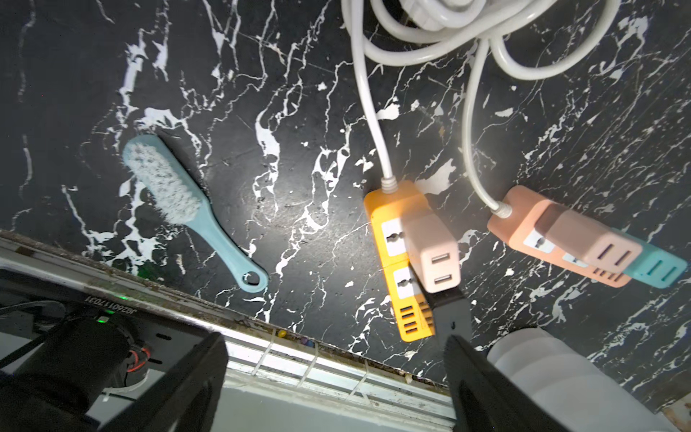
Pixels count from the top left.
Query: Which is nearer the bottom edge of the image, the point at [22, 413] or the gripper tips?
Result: The point at [22, 413] is nearer the bottom of the image than the gripper tips.
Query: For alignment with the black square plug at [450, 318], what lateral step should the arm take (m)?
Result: 0.083 m right to line up with the black square plug at [450, 318].
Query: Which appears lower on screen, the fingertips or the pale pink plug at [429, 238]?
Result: The fingertips are lower in the shot.
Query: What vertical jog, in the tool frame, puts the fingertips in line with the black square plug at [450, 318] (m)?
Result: For the arm to point straight at the black square plug at [450, 318], its up/down shift in the tool frame is 0.057 m down.
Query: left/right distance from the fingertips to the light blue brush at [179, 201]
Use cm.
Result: For the light blue brush at [179, 201]: 12.8 cm left.
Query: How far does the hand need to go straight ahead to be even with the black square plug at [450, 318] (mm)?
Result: Estimated 63 mm.
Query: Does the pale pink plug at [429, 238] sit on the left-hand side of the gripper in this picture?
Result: No
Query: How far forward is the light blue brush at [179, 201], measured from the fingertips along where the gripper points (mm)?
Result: 116 mm in the pointing direction.
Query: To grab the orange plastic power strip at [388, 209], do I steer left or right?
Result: The orange plastic power strip at [388, 209]? right.
